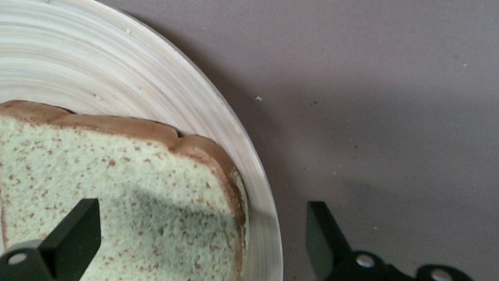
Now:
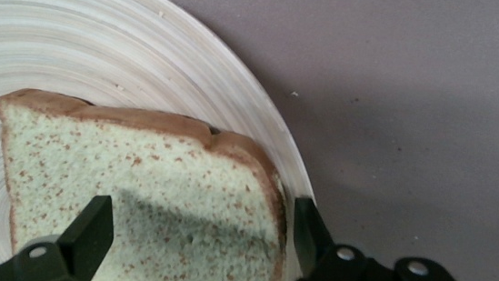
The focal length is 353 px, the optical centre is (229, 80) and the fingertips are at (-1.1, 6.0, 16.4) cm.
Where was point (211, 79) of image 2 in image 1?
[176, 88]
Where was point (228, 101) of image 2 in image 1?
[192, 107]
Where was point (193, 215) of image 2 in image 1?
[162, 210]
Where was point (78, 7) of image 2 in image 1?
[56, 26]
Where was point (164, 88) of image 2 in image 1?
[136, 97]
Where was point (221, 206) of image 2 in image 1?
[186, 202]
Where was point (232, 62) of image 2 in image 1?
[191, 73]
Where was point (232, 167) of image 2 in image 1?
[193, 166]
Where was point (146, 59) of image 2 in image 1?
[119, 71]
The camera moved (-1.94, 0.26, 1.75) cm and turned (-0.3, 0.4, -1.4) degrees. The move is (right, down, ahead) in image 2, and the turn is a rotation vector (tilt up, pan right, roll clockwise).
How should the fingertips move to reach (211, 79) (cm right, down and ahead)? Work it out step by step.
In image 1: (176, 88)
Lens distortion: small
With the camera's turn undone = (176, 88) rotated by (0.3, -0.4, 1.4) degrees = (173, 85)
Parallax in x = 173 − 211 = -38 px
Pixels from centre = 173 − 229 = -56 px
Depth = (focal length × move right − pixels from centre × move ahead) ÷ parallax = (353 × (-1.94) − (-56) × 1.75) ÷ (-38) = (-684.82 − (-98)) ÷ (-38) = -586.82 ÷ (-38) = 15.4 cm
Right of the camera = (x − centre x) × depth ÷ focal length = (211 − 229) × 15.4 ÷ 353 = -0.8 cm
Down from the camera = (y − centre y) × depth ÷ focal length = (79 − 80) × 15.4 ÷ 353 = 0.0 cm
From the fingertips = (right, down, depth) − fingertips = (-0.8, 0.0, 15.4) − (-1.1, 6.0, 16.4) = (0.3, -6.0, -1.0) cm
Between the fingers? no
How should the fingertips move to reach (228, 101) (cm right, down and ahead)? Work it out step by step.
In image 1: (192, 107)
Lens distortion: small
With the camera's turn undone = (192, 107) rotated by (0.3, -0.4, 1.4) degrees = (189, 104)
Parallax in x = 189 − 228 = -39 px
Pixels from centre = 189 − 229 = -40 px
Depth = (focal length × move right − pixels from centre × move ahead) ÷ parallax = (353 × (-1.94) − (-40) × 1.75) ÷ (-39) = (-684.82 − (-70)) ÷ (-39) = -614.82 ÷ (-39) = 15.8 cm
Right of the camera = (x − centre x) × depth ÷ focal length = (228 − 229) × 15.8 ÷ 353 = 0.0 cm
Down from the camera = (y − centre y) × depth ÷ focal length = (101 − 80) × 15.8 ÷ 353 = 0.9 cm
From the fingertips = (right, down, depth) − fingertips = (0.0, 0.9, 15.8) − (-1.1, 6.0, 16.4) = (1.1, -5.1, -0.6) cm
Between the fingers? no
